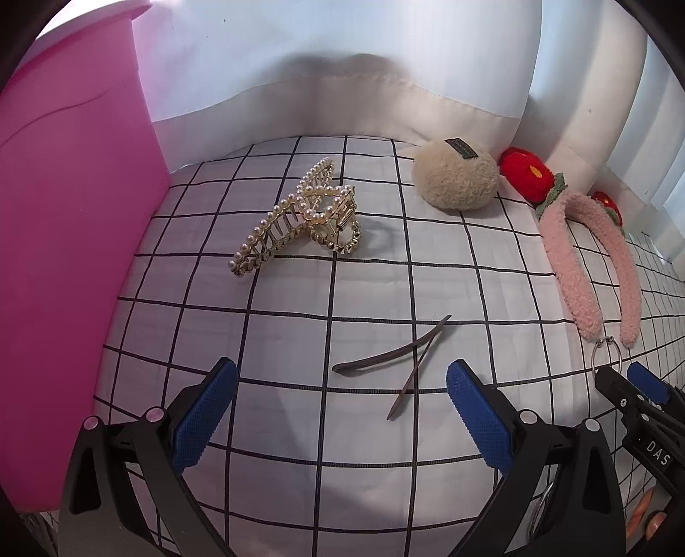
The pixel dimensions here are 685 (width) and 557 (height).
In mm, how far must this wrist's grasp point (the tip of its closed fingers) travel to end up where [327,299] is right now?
36

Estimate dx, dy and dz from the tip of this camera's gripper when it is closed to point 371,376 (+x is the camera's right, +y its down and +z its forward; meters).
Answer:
(0.016, 0.012, 0.000)

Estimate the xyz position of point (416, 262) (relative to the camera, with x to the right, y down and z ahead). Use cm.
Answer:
(4.9, -1.6, 16.6)

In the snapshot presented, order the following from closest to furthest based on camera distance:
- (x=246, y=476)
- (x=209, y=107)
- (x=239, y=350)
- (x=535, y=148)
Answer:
(x=246, y=476) → (x=239, y=350) → (x=209, y=107) → (x=535, y=148)

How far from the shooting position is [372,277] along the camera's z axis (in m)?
0.160

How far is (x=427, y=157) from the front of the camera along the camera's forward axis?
17.1 centimetres

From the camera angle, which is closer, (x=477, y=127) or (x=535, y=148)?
(x=477, y=127)

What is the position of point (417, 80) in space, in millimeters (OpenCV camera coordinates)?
(67, -181, 172)

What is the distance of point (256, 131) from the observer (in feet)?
0.730

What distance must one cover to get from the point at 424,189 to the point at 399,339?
11.4cm

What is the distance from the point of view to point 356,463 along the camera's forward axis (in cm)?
10.9

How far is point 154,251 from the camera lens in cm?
16.9

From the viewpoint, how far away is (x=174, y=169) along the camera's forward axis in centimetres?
21.1

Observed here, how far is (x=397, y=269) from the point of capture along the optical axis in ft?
0.534

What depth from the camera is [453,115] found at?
17.6cm

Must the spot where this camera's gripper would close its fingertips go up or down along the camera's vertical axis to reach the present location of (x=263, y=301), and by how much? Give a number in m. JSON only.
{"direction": "up", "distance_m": 0.026}

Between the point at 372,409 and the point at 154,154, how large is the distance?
0.830ft

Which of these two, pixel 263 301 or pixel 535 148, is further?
pixel 535 148

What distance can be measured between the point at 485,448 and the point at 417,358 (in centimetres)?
7.1

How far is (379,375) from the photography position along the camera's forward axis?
0.431 feet

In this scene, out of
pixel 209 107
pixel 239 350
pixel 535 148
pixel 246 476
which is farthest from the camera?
pixel 535 148

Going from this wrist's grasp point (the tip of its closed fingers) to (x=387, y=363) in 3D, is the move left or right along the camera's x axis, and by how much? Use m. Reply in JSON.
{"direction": "right", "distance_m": 0.025}

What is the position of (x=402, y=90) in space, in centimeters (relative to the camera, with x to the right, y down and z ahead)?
(5.7, -18.3, 19.2)

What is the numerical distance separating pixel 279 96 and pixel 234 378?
240mm

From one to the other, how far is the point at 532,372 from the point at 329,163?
207 mm

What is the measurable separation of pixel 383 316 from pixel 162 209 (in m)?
0.210
